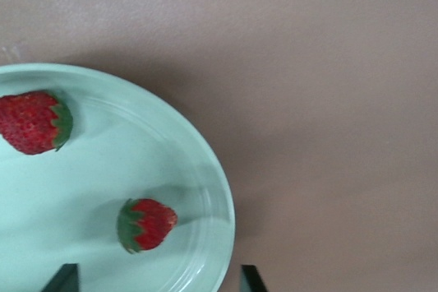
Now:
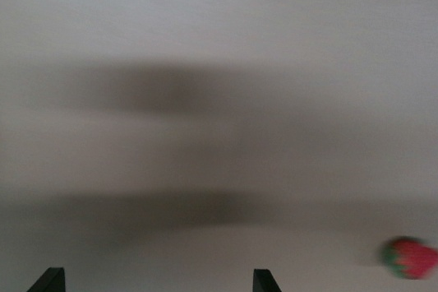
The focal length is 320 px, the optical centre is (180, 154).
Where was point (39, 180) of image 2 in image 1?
[300, 201]
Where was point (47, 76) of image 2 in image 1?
[302, 95]
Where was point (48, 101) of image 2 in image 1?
[304, 119]
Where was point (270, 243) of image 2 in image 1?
out of view
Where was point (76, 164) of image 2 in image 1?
[333, 172]
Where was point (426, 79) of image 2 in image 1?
out of view
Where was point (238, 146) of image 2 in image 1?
out of view
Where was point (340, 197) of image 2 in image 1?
out of view
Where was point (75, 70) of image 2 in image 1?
[328, 79]
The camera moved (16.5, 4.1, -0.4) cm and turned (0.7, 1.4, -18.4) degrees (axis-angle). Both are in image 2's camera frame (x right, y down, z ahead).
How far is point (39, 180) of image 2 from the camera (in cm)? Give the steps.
Same point in image 1: (300, 201)
Lens distortion: small
Without the rotation = (300, 201) rotated by (-0.7, -1.4, 18.4) degrees = (270, 239)
Shift in x = 270 - 39 = 231 px
Pixels from centre = 270 - 180 = 90 px
Depth = (focal length × move right - pixels from centre × move ahead) / shift = (320 × 16.5 - 90 × (-0.4)) / 231 = (5280 - (-36)) / 231 = 5316 / 231 = 23.0 cm
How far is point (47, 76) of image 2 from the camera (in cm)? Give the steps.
Same point in image 1: (302, 95)
Lens distortion: small
Without the rotation = (302, 95) rotated by (-0.7, -1.4, 18.4) degrees = (305, 139)
Shift in x = 305 - 47 = 258 px
Pixels from centre = 305 - 180 = 125 px
Depth = (focal length × move right - pixels from centre × move ahead) / shift = (320 × 16.5 - 125 × (-0.4)) / 258 = (5280 - (-50)) / 258 = 5330 / 258 = 20.7 cm
